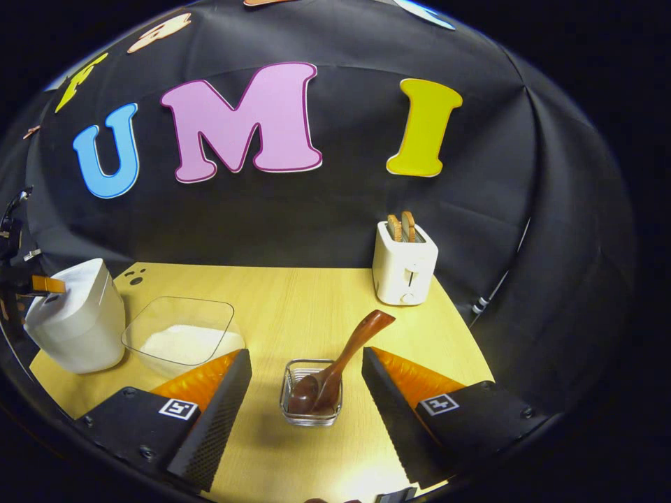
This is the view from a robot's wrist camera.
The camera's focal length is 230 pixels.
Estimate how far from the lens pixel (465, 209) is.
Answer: 538 mm.
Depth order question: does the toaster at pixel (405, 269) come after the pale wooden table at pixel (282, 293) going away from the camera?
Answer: No.
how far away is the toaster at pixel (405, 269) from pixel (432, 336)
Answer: 178 mm.
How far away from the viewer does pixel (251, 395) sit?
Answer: 278 mm.
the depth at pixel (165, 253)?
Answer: 610 mm.
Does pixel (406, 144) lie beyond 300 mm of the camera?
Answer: Yes.
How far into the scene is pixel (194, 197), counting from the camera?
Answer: 481 mm.
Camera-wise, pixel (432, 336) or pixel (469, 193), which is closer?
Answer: Pixel (432, 336).
